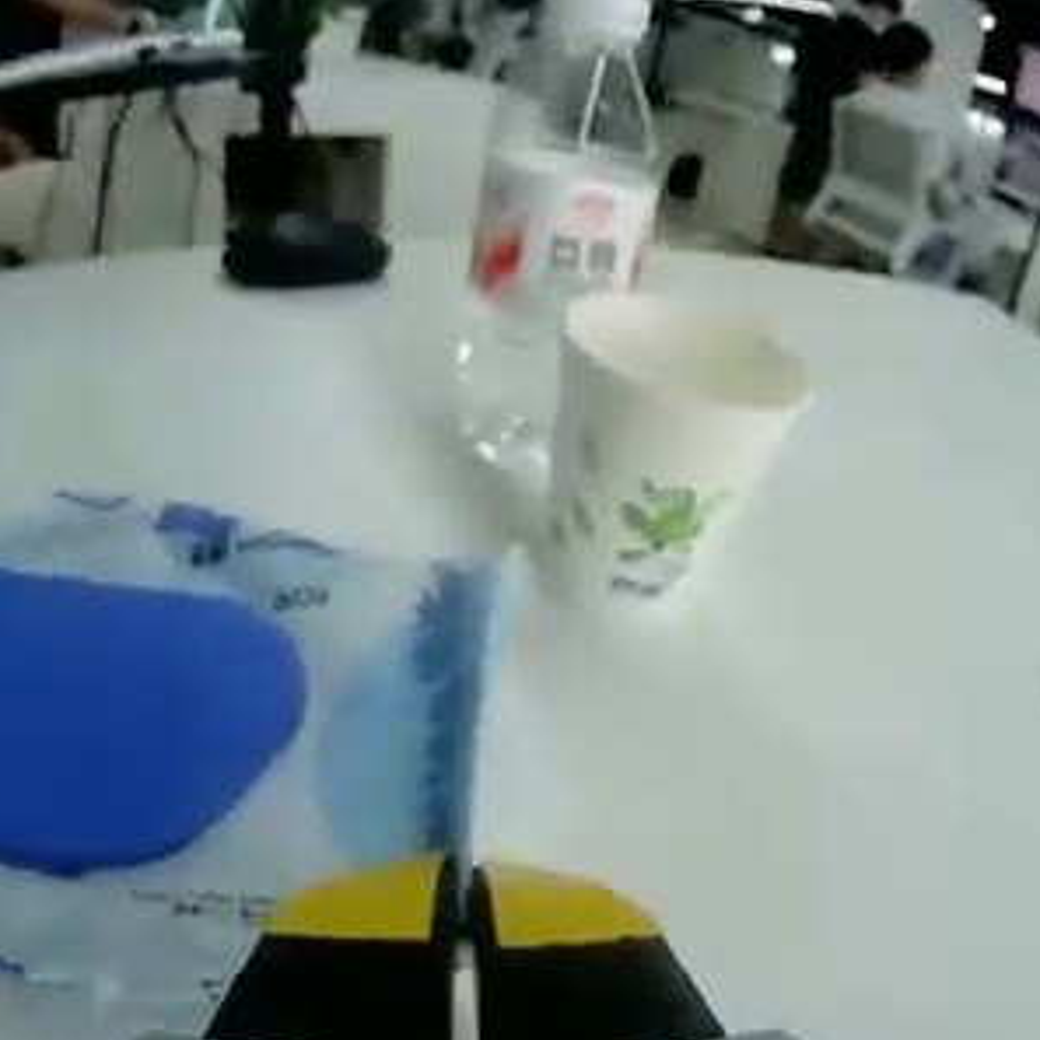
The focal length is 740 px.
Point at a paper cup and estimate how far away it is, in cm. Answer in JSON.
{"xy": [681, 397], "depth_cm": 16.8}
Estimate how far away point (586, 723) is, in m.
0.19
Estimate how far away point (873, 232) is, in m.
2.16
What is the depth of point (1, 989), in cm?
10.8
